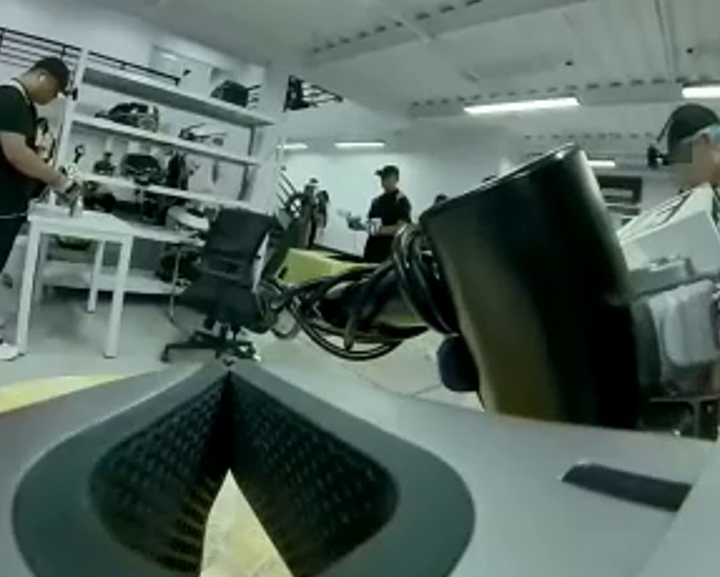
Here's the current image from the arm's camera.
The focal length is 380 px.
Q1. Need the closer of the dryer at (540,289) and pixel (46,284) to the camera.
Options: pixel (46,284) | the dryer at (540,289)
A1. the dryer at (540,289)

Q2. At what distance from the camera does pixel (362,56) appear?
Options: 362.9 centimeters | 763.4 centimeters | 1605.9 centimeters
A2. 362.9 centimeters

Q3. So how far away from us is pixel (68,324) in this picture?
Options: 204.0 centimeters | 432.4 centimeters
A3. 204.0 centimeters

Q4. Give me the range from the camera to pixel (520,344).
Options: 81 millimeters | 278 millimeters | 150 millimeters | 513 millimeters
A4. 150 millimeters

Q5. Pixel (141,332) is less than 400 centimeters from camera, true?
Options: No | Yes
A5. Yes

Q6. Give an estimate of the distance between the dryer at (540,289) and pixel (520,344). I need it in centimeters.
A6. 2.2 centimeters

